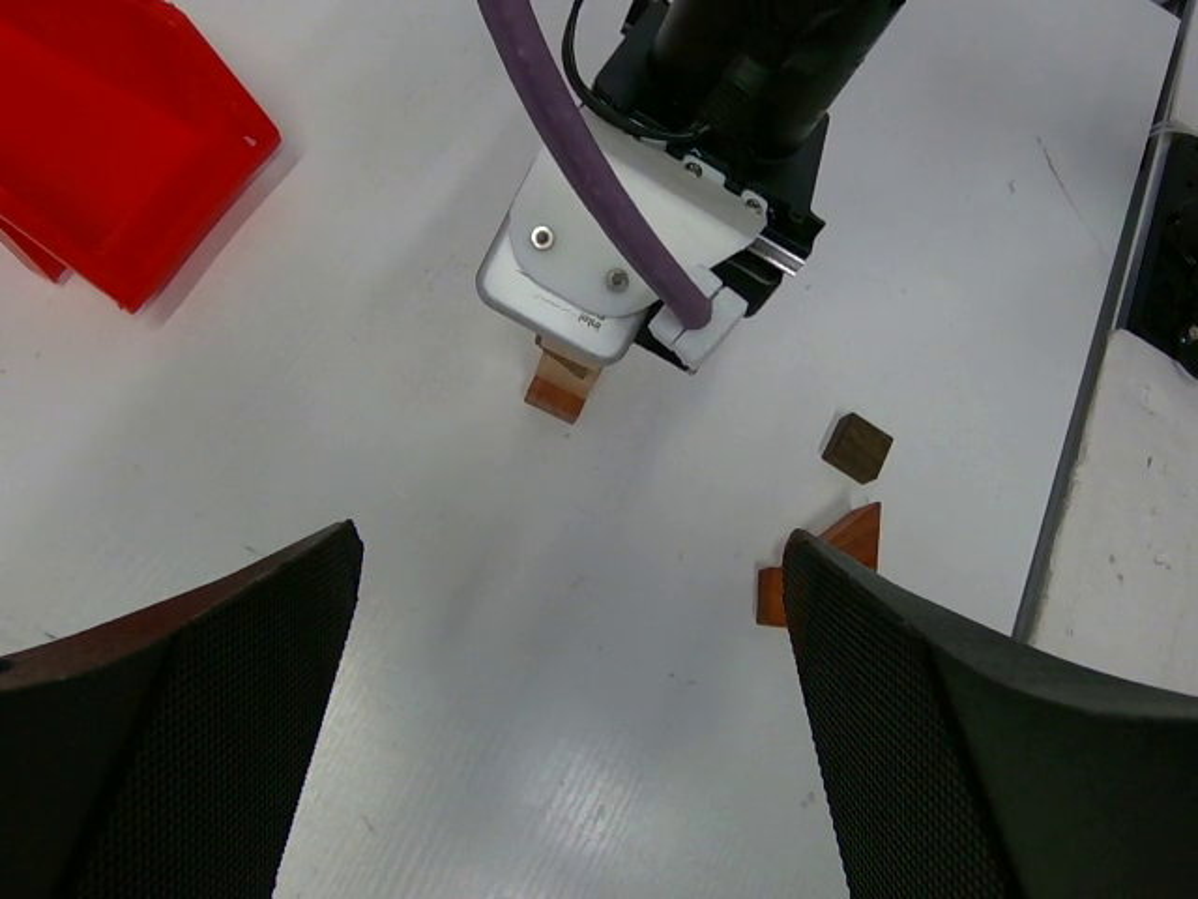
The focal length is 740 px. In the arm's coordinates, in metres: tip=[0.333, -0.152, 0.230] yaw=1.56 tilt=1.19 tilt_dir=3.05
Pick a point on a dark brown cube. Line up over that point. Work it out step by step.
Dark brown cube: at (858, 448)
Spot straight below the gripper: (497, 620)
Offset right in the image ≈ 0.197 m
Offset up in the image ≈ 0.099 m
Image right, in the arm's axes = (cos(yaw), sin(yaw)) = (cos(1.56), sin(1.56)) = (0.011, 1.000)
Image up, in the arm's axes = (-sin(yaw), cos(yaw)) = (-1.000, 0.011)
Move = offset right × image right + offset up × image up = 0.197 × (0.011, 1.000) + 0.099 × (-1.000, 0.011) = (-0.097, 0.198) m
Target = tip + move = (0.333, -0.152) + (-0.097, 0.198) = (0.236, 0.046) m
Length of the move = √((-0.097)² + 0.198²) = 0.220 m
Lined up before the move (within 0.02 m)? 0.220 ≥ 0.02, so no
